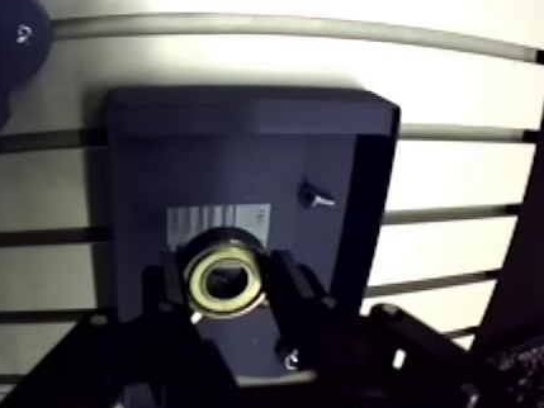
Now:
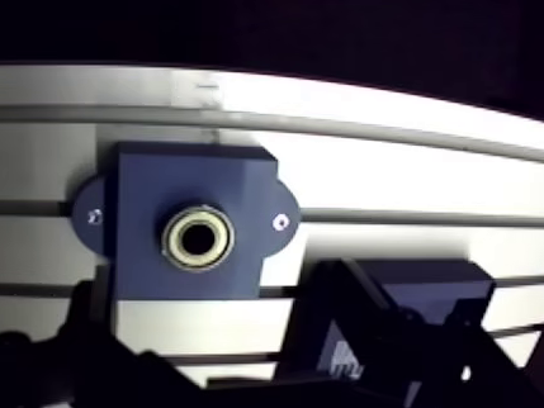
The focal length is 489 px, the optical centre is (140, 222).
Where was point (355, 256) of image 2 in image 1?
[163, 83]
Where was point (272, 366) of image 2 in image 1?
[89, 250]
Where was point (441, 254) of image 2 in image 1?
[311, 81]
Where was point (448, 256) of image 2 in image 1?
[322, 84]
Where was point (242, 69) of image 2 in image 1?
out of view
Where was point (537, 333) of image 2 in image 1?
[508, 220]
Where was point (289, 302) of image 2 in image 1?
[80, 152]
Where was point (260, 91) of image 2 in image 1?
out of view
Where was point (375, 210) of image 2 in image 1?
[186, 19]
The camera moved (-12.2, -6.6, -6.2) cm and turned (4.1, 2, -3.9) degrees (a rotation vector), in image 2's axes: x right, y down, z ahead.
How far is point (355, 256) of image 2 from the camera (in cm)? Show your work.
Match in image 1: (163, 83)
Lens distortion: too large to triangulate
Depth by eye ≈ 27.2 cm
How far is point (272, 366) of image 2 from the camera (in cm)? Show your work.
Match in image 1: (89, 250)
Lens distortion: too large to triangulate
Depth by eye ≈ 30.3 cm
